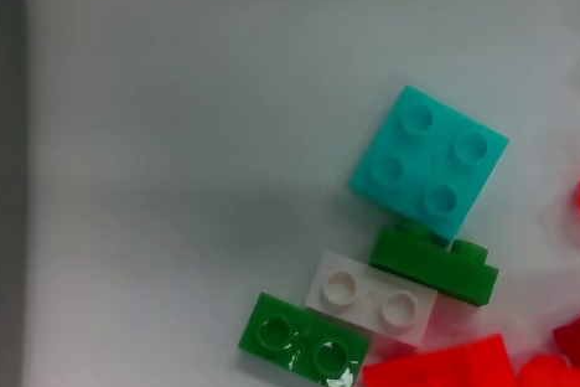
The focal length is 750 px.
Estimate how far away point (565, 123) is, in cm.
20.2
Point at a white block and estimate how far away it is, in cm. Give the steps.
Position in the image: (372, 299)
Edges: (314, 278), (428, 320)
Apparent size = √((428 - 314)² + (320 - 278)²) = 121 px
Actual size ≈ 3.0 cm
Distance = focal length × actual size / apparent size = 750 × 3.0 / 121 = 18.6 cm
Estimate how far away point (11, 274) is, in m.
0.189
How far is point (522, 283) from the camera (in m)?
0.197
